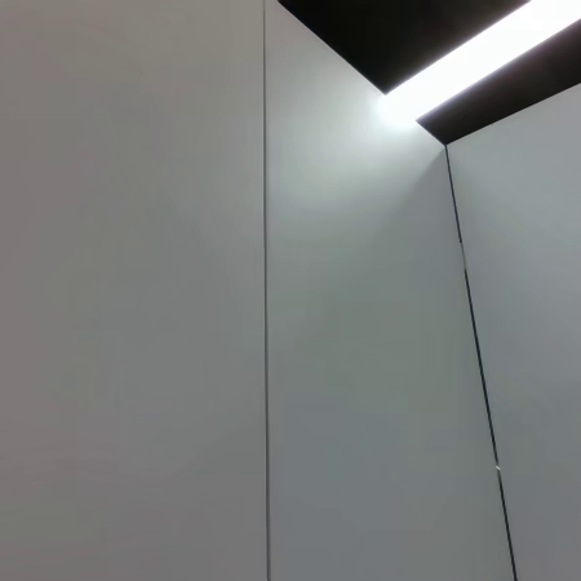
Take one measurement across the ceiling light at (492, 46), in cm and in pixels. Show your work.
Real size ~ 14.2 cm
Edge pixels: (483, 31), (504, 65)
Size in pixels = sqrt((504 - 483)**2 + (65 - 31)**2) = 40 px
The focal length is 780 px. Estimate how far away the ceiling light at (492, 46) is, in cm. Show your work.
Distance from the camera = focal length * real size / size in pixels = 780 * 14.2 / 40 = 276.9 cm
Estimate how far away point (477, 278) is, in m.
1.145
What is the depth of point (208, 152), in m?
0.755
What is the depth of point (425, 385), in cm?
94.5
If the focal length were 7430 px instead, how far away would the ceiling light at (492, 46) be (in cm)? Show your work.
Distance from the camera = focal length * real size / size in pixels = 7430 * 14.2 / 40 = 2637.7 cm
